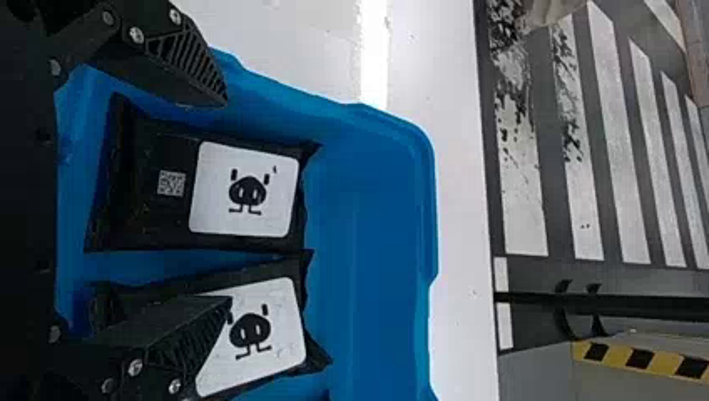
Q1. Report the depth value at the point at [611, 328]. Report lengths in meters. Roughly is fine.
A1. 2.19

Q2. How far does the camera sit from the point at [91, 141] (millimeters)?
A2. 194

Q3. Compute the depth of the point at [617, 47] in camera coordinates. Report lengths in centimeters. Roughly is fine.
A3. 332

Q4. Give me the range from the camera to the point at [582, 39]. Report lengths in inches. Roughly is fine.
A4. 112

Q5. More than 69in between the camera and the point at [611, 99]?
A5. Yep

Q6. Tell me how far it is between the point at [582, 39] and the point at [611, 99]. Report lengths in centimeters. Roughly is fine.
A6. 56

